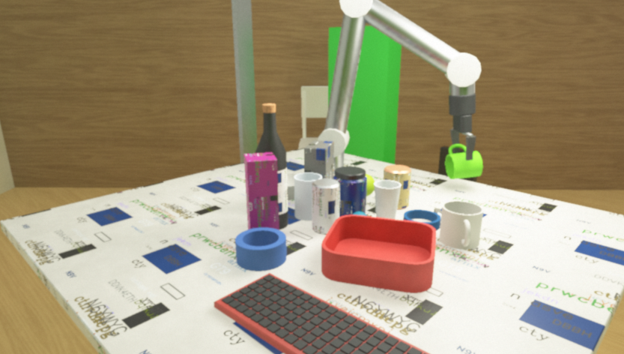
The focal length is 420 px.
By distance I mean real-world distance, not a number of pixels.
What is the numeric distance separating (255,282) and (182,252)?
0.771 feet

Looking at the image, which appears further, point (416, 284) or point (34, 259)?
point (34, 259)

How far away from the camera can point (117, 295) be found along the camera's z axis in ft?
2.516

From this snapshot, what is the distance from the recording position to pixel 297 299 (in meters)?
0.724

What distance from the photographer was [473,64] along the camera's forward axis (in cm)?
116.6

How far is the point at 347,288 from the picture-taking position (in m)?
0.787

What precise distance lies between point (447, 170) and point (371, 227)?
48.4cm

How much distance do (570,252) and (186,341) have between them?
808 mm

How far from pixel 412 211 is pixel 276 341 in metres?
0.577

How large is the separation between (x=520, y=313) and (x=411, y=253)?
0.826ft

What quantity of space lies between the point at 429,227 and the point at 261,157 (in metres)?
0.393

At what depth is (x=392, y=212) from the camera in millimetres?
1047

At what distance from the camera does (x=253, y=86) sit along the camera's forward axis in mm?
2259

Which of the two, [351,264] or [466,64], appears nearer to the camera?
[351,264]

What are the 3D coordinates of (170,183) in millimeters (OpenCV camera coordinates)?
(-464, 21, 1386)

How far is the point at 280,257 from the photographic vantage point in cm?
86.2

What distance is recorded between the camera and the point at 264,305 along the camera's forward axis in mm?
709

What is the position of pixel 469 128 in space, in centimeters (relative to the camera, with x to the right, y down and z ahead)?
(45.8, -14.1, 123.0)

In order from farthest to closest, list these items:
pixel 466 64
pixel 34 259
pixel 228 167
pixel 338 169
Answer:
pixel 228 167, pixel 466 64, pixel 338 169, pixel 34 259

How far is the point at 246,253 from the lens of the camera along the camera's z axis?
2.763 feet

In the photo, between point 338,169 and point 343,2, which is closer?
point 338,169

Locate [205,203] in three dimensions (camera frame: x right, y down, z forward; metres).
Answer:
(-0.304, 0.076, 1.209)

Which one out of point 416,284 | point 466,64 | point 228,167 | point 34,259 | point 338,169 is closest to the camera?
point 416,284
